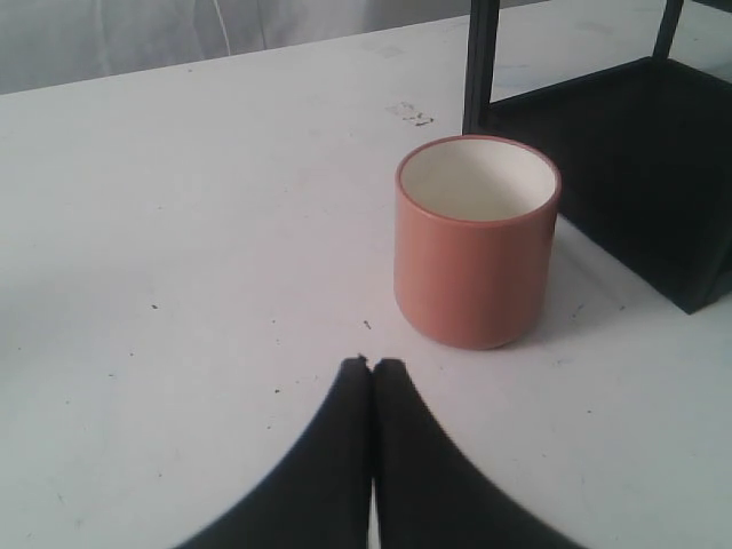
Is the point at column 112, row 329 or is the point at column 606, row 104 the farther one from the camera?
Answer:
The point at column 606, row 104.
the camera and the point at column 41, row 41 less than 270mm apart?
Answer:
No.
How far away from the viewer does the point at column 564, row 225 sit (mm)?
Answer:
389mm.
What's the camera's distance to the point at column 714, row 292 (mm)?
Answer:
317mm.
